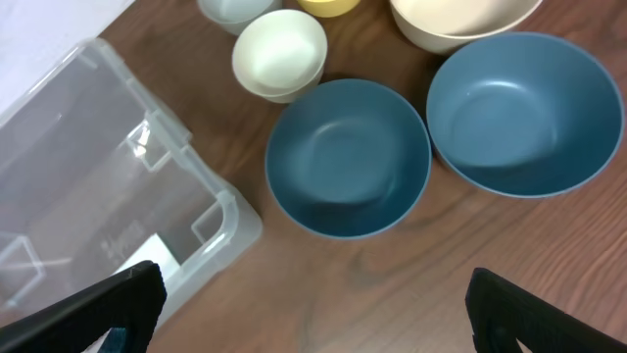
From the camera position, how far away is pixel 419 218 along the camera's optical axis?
35.4cm

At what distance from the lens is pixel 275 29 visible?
420 millimetres

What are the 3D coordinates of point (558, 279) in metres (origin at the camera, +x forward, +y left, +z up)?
(0.314, -0.248, -0.105)

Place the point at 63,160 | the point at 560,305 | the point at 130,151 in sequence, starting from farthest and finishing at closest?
the point at 130,151 > the point at 63,160 > the point at 560,305

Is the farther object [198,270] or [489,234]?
[489,234]

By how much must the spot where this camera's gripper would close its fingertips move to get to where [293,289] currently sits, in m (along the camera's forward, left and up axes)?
(0.270, 0.020, -0.097)

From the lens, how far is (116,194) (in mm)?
435

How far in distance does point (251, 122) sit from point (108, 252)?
0.259 m

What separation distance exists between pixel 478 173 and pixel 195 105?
37.4cm

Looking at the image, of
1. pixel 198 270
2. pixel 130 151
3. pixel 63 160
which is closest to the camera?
pixel 198 270

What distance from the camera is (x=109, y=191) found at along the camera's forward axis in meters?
0.438

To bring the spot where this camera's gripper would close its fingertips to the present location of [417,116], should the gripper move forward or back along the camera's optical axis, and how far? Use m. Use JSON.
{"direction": "forward", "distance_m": 0.229}

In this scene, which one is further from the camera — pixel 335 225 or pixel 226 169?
pixel 226 169

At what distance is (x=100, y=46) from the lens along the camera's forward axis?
32.6 centimetres

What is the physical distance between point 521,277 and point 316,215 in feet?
0.722

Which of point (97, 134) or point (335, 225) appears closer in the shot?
point (335, 225)

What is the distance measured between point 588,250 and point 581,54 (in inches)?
7.54

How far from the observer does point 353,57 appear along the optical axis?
16.33 inches

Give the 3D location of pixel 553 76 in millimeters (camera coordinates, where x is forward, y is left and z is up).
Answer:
(328, -253, 102)

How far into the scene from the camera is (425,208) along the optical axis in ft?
1.166

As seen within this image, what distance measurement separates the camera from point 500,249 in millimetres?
331

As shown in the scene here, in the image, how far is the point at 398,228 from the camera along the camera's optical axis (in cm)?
35.6

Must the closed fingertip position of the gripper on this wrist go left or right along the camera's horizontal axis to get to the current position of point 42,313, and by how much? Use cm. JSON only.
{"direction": "left", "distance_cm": 5.3}

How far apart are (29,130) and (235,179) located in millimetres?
222

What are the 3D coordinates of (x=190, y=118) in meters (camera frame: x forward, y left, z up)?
(0.444, 0.168, 0.080)

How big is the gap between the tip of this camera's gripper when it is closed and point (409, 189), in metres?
0.254

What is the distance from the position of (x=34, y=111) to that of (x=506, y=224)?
50.6 centimetres
